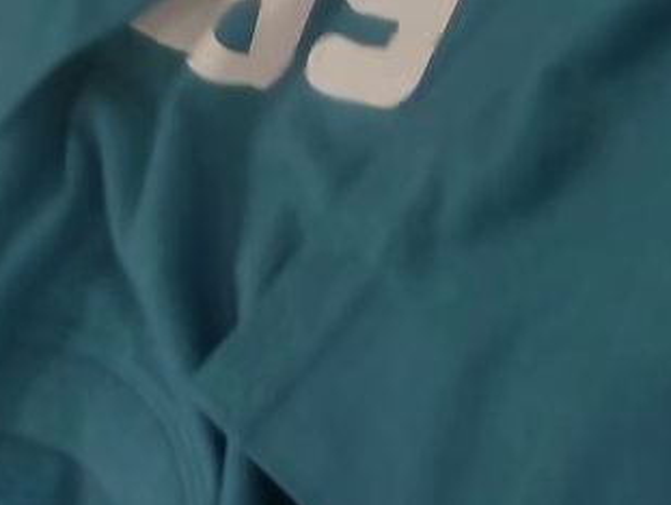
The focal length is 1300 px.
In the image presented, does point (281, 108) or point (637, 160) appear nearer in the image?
point (637, 160)

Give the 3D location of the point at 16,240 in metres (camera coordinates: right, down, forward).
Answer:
(-0.079, -0.003, 0.320)

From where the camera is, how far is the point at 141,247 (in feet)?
1.00

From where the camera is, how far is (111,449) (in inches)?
12.22

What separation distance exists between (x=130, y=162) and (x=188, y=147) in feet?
0.06

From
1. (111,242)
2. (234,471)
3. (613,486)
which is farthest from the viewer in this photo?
(111,242)

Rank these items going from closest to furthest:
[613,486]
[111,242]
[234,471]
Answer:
[613,486] < [234,471] < [111,242]

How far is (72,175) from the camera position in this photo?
1.053 feet

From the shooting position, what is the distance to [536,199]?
9.69 inches

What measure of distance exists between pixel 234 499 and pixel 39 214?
0.302 feet

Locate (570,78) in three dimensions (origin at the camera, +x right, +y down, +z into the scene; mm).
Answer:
(43, -32, 241)

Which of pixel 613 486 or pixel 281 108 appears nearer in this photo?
pixel 613 486

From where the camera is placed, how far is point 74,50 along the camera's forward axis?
31.3 cm

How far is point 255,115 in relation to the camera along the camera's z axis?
0.998ft

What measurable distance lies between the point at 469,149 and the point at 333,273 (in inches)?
1.51

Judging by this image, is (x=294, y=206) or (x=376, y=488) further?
(x=294, y=206)

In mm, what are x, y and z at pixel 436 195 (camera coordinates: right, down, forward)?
(20, -12, 264)

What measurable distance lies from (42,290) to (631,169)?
153mm

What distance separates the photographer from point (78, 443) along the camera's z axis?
317mm

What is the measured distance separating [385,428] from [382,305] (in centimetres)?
2.5

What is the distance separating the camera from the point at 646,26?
0.759ft

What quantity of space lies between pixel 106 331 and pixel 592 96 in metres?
0.14

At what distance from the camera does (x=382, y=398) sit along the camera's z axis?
10.07 inches
